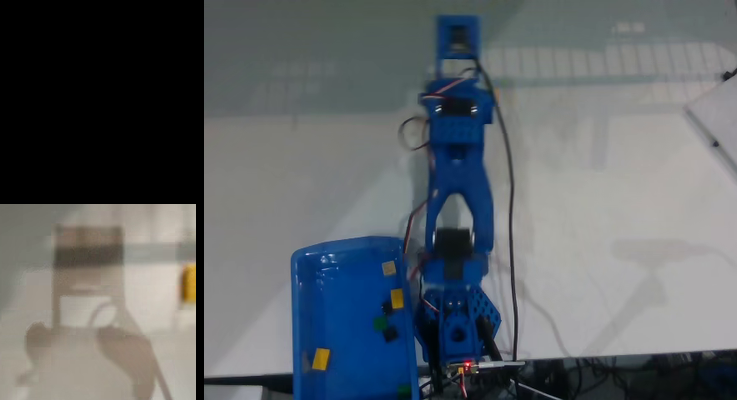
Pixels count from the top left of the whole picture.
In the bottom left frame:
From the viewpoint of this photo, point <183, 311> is 20.6 cm away.
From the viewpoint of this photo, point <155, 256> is 21.4 cm away.
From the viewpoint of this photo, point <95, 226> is 22.3 cm away.
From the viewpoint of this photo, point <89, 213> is 22.5 cm away.
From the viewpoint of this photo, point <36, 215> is 22.9 cm away.
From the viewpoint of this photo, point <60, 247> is 22.4 cm away.
